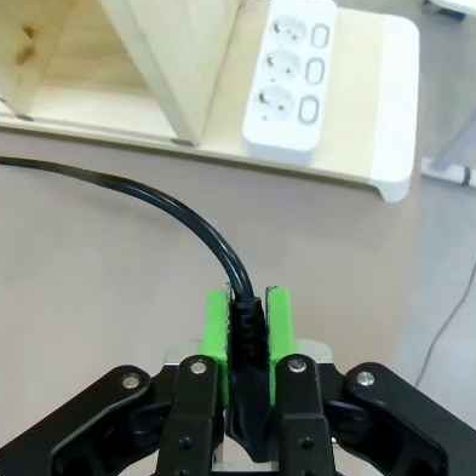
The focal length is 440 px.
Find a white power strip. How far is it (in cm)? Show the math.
Location: (287, 98)
Endpoints: (257, 64), (329, 76)
Span in the image = sqrt((329 - 257)^2 + (76 - 64)^2) = 73 px
Physical span ≈ 6.8 cm
Distance from the camera = focal length * physical span / span in the image = 440 * 6.8 / 73 = 41.0 cm
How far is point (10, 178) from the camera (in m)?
0.50
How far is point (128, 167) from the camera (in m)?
0.48
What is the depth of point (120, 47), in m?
0.45
